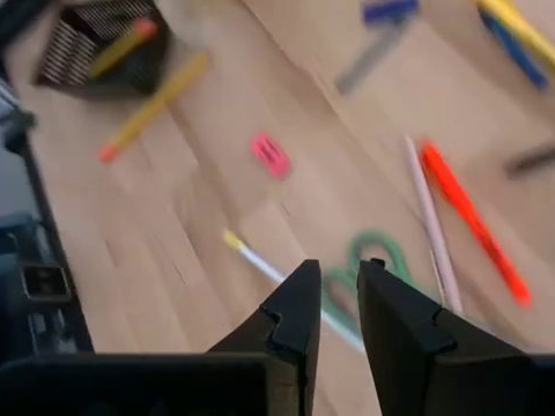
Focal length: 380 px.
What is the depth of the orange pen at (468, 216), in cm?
27.5
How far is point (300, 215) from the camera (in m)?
0.332
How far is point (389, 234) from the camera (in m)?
0.300
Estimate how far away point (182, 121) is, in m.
0.411
